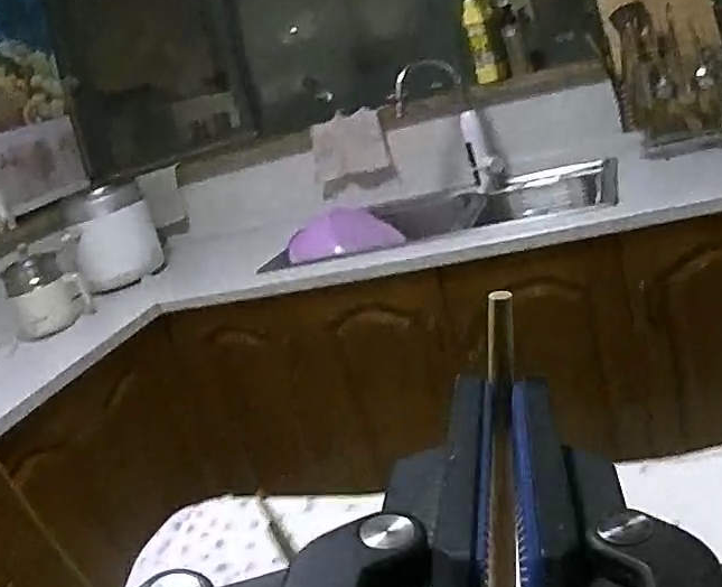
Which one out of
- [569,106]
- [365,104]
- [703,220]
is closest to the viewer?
[703,220]

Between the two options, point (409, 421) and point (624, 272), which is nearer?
point (624, 272)

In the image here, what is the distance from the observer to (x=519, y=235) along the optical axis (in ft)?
4.174

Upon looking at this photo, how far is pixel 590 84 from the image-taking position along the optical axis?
1605 millimetres

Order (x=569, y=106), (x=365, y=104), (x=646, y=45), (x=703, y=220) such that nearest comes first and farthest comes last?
1. (x=703, y=220)
2. (x=646, y=45)
3. (x=569, y=106)
4. (x=365, y=104)

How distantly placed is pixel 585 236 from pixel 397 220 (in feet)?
1.982

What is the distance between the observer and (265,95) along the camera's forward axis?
2.118 m

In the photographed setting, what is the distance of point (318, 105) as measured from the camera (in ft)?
6.749

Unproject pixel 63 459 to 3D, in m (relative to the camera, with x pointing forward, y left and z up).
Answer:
(1.283, 0.611, -0.342)

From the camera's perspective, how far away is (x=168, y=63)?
220.0 centimetres

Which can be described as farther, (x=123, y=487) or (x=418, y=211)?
(x=418, y=211)

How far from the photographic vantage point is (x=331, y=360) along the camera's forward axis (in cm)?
151.2

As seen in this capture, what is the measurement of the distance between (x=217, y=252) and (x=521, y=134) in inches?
35.26

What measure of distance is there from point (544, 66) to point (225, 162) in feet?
3.248

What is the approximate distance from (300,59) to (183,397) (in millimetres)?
1065

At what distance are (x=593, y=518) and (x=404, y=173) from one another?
5.972 feet

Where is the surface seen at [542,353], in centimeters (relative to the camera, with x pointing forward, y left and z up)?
(134.3, -35.8, -12.3)

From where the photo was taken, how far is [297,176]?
199.5 cm

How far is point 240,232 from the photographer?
2.117 metres

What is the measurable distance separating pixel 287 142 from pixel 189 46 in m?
0.554

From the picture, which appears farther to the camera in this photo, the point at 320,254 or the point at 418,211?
the point at 418,211

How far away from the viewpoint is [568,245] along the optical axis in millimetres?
1249

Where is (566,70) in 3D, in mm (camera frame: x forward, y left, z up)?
(1622, -512, 563)
